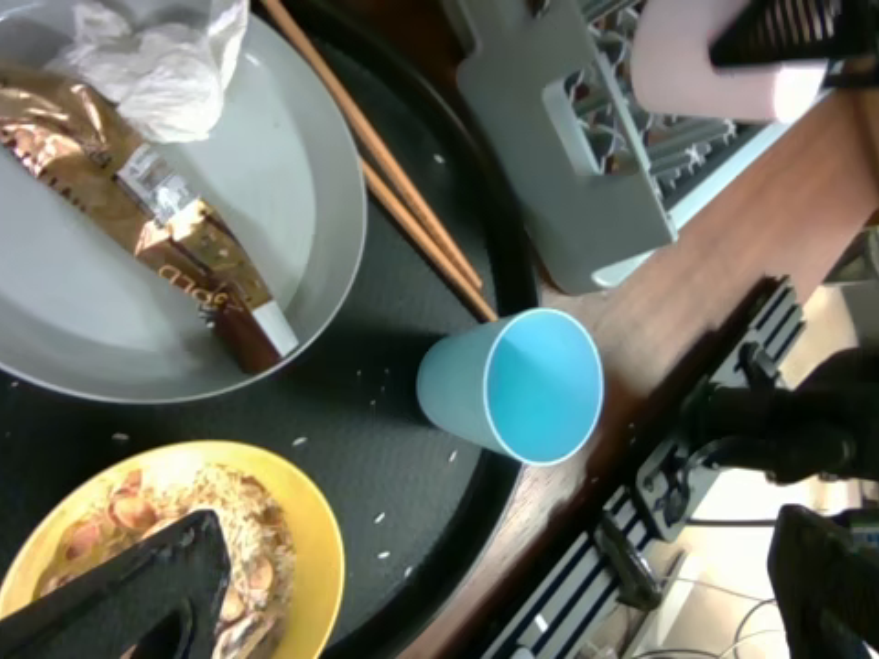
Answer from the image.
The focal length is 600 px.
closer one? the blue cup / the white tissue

the white tissue

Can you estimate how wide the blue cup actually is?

~3.9 in

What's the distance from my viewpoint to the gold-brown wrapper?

~9.7 in

